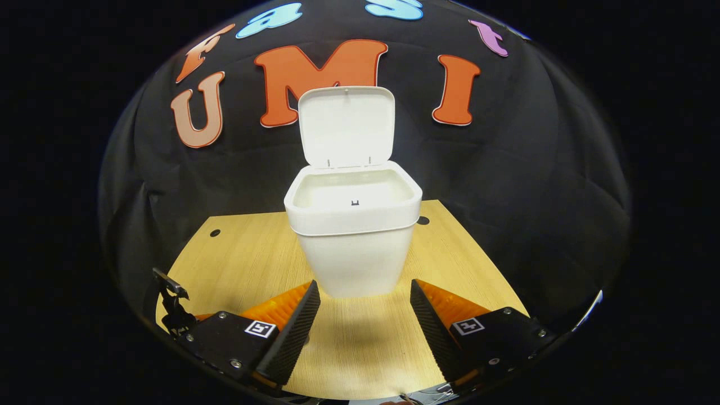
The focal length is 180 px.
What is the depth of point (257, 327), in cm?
6.1
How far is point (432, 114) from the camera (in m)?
0.45
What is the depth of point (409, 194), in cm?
27.3
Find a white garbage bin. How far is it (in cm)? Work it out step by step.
Position in the image: (354, 247)
Opposite edges: (288, 191), (421, 191)
Span in pixels = 421 − 288 = 133 px
True span ≈ 19.8 cm
Depth = focal length × true span / span in pixels = 180 × 19.8 / 133 = 26.8 cm
